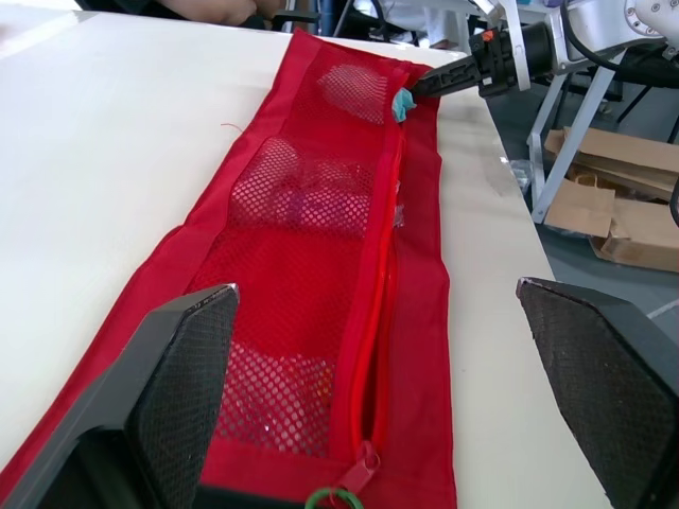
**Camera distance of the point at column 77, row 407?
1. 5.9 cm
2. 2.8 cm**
1

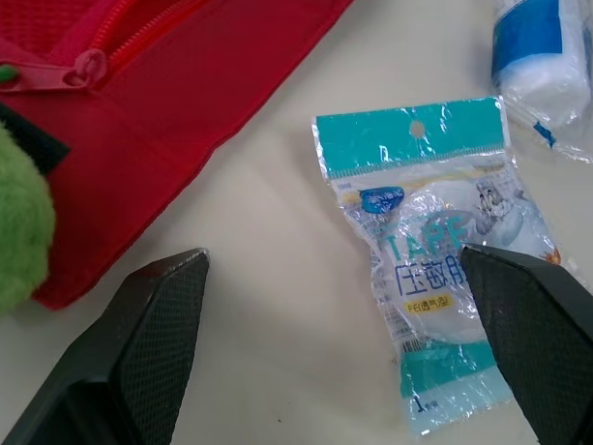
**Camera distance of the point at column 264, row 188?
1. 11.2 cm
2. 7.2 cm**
1

